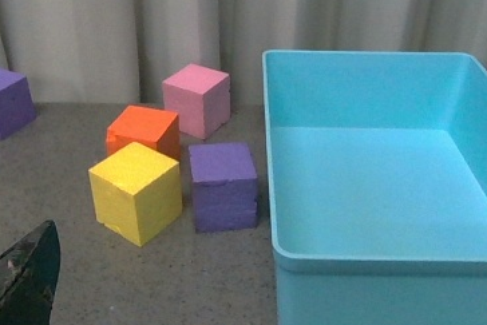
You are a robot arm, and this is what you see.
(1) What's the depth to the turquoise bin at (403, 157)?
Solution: about 61 centimetres
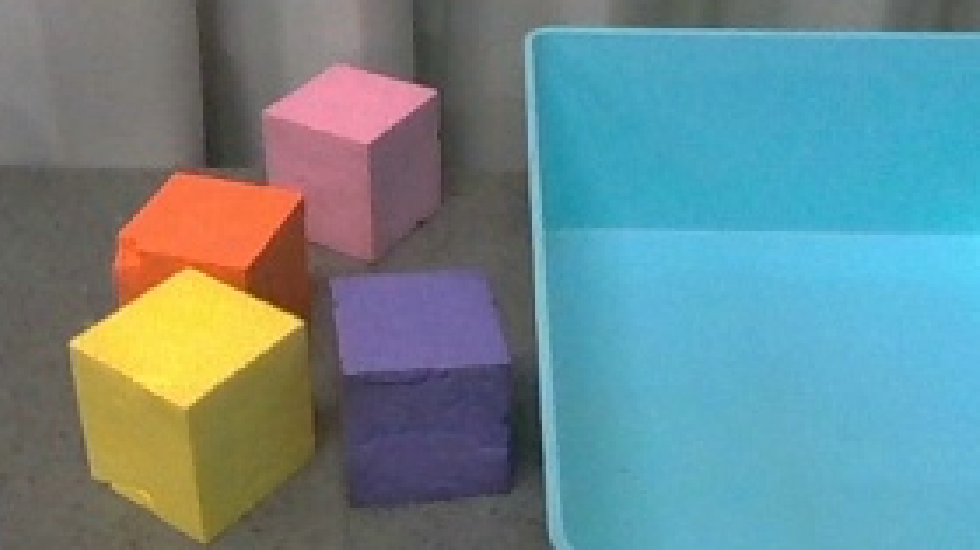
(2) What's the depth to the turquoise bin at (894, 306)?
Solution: about 60 centimetres
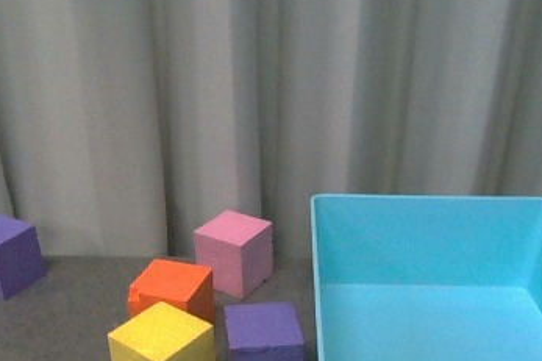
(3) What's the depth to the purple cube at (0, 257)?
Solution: about 63 centimetres
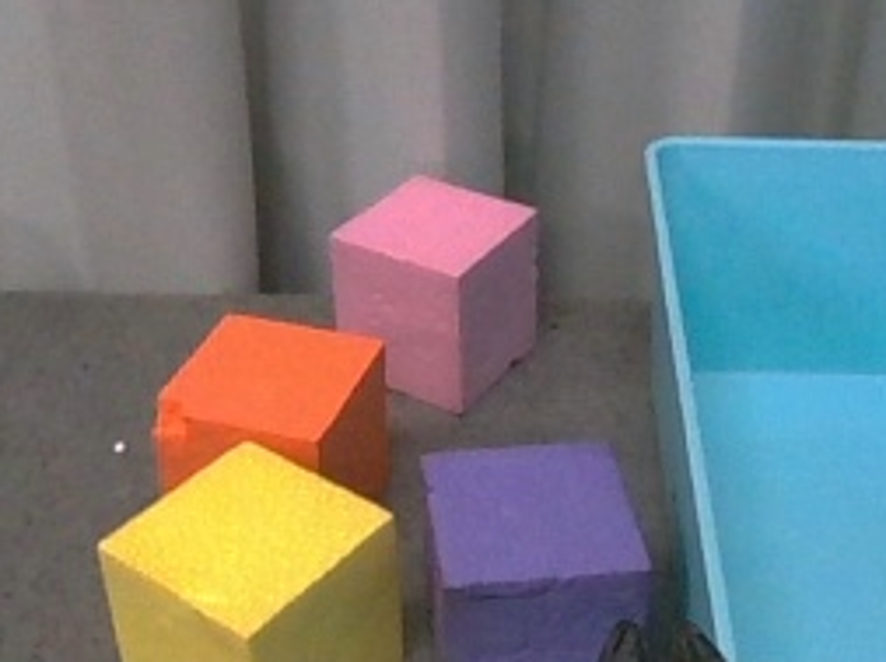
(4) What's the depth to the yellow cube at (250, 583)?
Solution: about 37 centimetres
